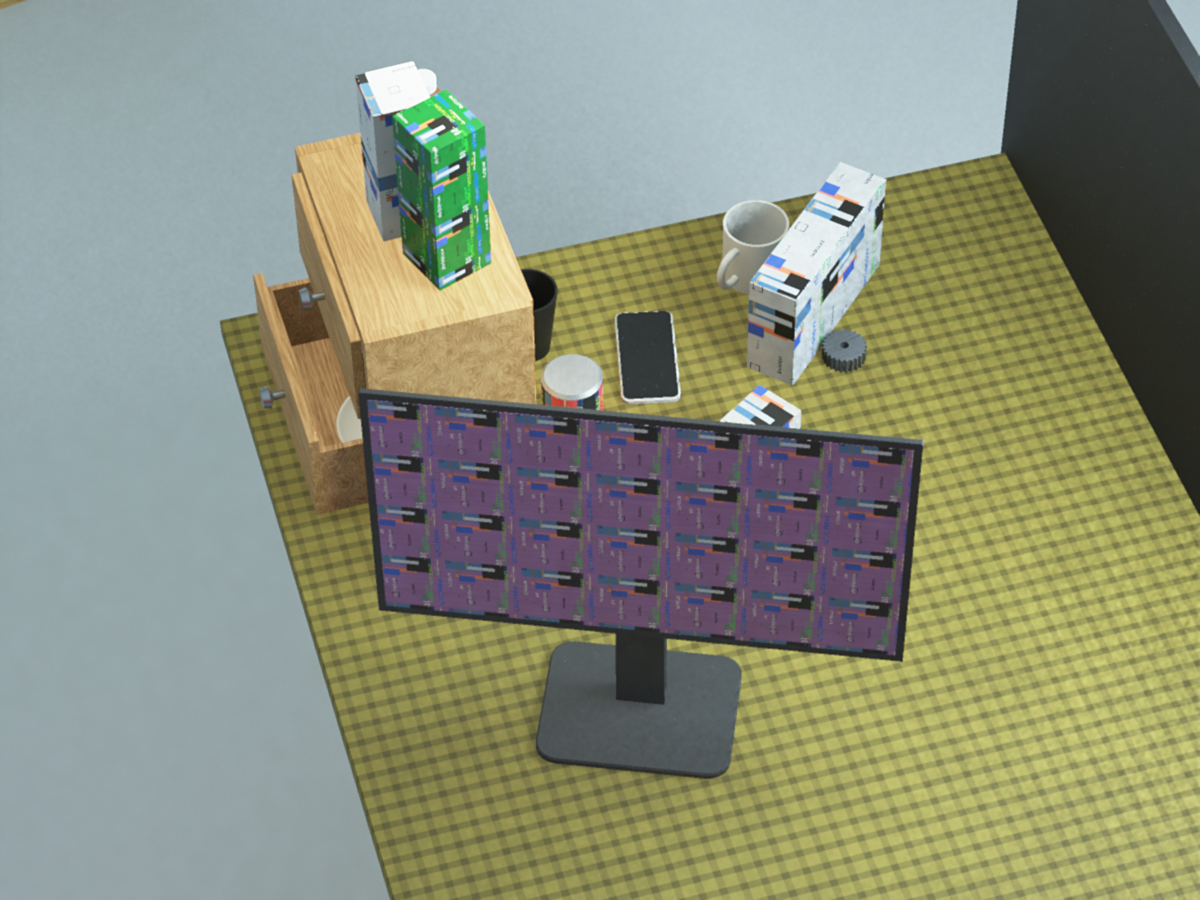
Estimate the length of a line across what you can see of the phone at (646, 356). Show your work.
True span ≈ 7.2 cm
Opposite edges: (618, 359), (675, 354)
Span in pixels = √((675 − 618)² + (359 − 354)²) = 57 px
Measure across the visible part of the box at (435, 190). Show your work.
True span ≈ 10.3 cm
Opposite edges: (398, 193), (487, 186)
Span in pixels = √((487 − 398)² + (193 − 186)²) = 89 px
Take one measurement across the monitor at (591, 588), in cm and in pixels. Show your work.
True span ≈ 57.9 cm
Opposite edges: (375, 569), (906, 617)
Span in pixels = √((906 − 375)² + (617 − 569)²) = 533 px
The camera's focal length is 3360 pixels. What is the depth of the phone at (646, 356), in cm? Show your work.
Depth = focal length × true span / span in pixels = 3360 × 7.2 / 57 = 424.4 cm
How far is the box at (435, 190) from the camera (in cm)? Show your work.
Depth = focal length × true span / span in pixels = 3360 × 10.3 / 89 = 388.9 cm
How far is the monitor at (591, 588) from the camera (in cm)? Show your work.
Depth = focal length × true span / span in pixels = 3360 × 57.9 / 533 = 365.0 cm
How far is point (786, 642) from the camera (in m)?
3.676
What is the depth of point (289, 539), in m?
3.986
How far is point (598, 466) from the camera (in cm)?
349.6
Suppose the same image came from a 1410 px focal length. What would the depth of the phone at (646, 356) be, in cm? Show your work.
Depth = focal length × true span / span in pixels = 1410 × 7.2 / 57 = 178.1 cm
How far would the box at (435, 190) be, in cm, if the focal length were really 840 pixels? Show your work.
Depth = focal length × true span / span in pixels = 840 × 10.3 / 89 = 97.2 cm
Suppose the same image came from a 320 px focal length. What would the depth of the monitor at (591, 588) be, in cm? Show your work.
Depth = focal length × true span / span in pixels = 320 × 57.9 / 533 = 34.8 cm
